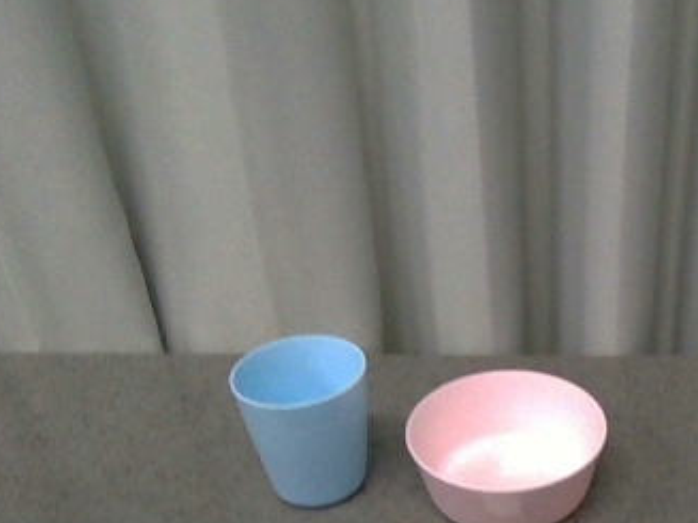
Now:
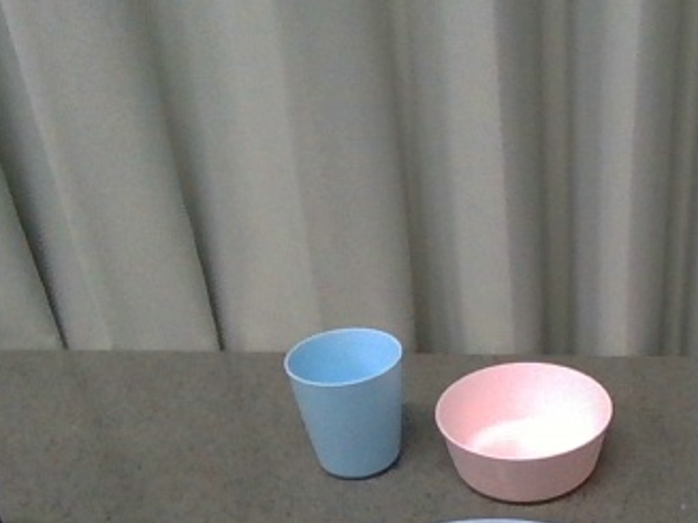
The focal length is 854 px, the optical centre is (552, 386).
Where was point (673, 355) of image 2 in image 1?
[667, 353]
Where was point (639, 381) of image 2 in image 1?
[632, 385]
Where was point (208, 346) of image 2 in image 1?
[149, 348]
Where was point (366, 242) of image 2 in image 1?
[324, 233]
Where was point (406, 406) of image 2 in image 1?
[373, 419]
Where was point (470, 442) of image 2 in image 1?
[445, 468]
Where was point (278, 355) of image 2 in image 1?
[227, 362]
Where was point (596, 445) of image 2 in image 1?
[589, 470]
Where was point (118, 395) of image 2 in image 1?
[46, 408]
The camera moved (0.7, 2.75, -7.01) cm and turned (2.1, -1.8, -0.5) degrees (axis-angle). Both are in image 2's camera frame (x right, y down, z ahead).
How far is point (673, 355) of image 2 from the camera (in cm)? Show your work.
In image 1: (667, 353)
Lens distortion: small
Corrected for the turn = (667, 353) rotated by (-2.1, 1.8, 0.5) degrees = (694, 385)
Parallax in y = 385 - 355 = 30 px
Pixels from centre = 385 - 386 = -1 px
Depth = (focal length * move down - pixels from centre * move ahead) / parallax = (854 * 2.75 - (-1) * (-7.01)) / 30 = (2348.5 - 7.01) / 30 = 2341.49 / 30 = 78.0 cm
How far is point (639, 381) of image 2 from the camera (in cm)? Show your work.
In image 1: (632, 385)
Lens distortion: small
Corrected for the turn = (632, 385) rotated by (-2.1, 1.8, 0.5) degrees = (659, 417)
Parallax in y = 417 - 381 = 36 px
Pixels from centre = 417 - 386 = 31 px
Depth = (focal length * move down - pixels from centre * move ahead) / parallax = (854 * 2.75 - 31 * (-7.01)) / 36 = (2348.5 - (-217.31)) / 36 = 2565.81 / 36 = 71.3 cm
